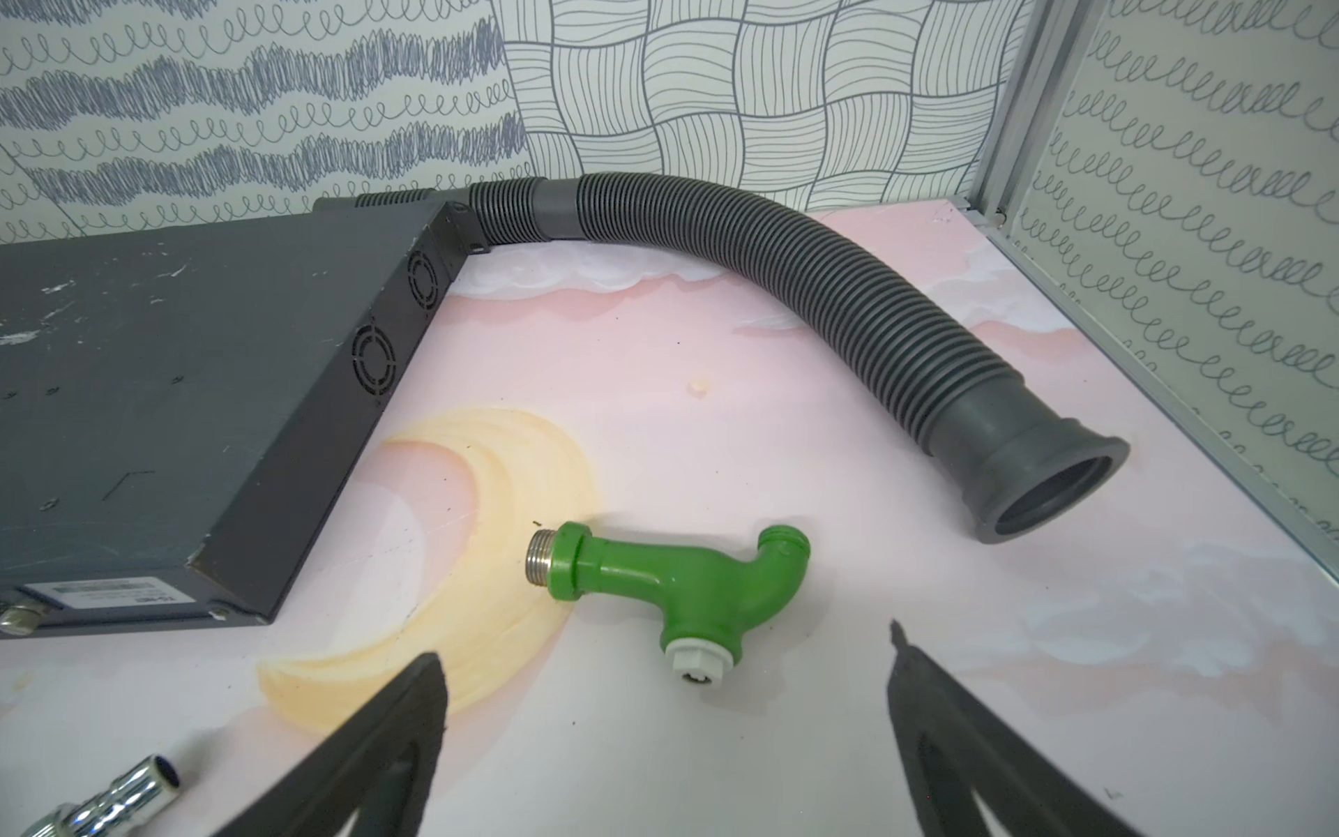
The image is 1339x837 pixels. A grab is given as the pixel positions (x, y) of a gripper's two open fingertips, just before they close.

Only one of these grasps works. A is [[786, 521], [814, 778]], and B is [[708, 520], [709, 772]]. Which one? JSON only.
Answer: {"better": "B", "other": "slips"}

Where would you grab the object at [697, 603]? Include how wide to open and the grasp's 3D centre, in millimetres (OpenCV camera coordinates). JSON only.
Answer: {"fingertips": [[647, 768], [674, 513]], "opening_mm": 86, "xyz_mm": [0, 73, 176]}

